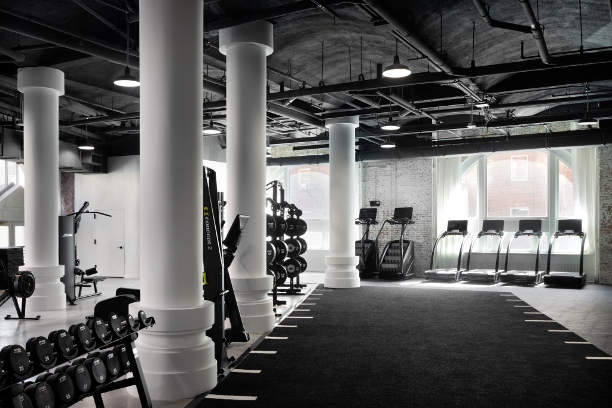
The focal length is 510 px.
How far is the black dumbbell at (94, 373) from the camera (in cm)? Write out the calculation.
Endpoints: (88, 358), (101, 385)
Actual size ≈ 17.3 cm
Size in pixels = √((101 - 88)² + (385 - 358)²) = 30 px
Distance = focal length × actual size / size in pixels = 510 × 17.3 / 30 = 294.1 cm
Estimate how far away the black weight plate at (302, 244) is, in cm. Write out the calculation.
Endpoints: (300, 236), (302, 254)
Actual size ≈ 34.0 cm
Size in pixels = √((302 - 300)² + (254 - 236)²) = 18 px
Distance = focal length × actual size / size in pixels = 510 × 34.0 / 18 = 963.3 cm
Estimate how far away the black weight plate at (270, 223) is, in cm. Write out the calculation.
Endpoints: (271, 214), (271, 236)
Actual size ≈ 36.4 cm
Size in pixels = 236 - 214 = 22 px
Distance = focal length × actual size / size in pixels = 510 × 36.4 / 22 = 843.8 cm
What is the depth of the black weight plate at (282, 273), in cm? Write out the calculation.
Endpoints: (279, 263), (280, 286)
Actual size ≈ 39.4 cm
Size in pixels = √((280 - 279)² + (286 - 263)²) = 23 px
Distance = focal length × actual size / size in pixels = 510 × 39.4 / 23 = 873.7 cm
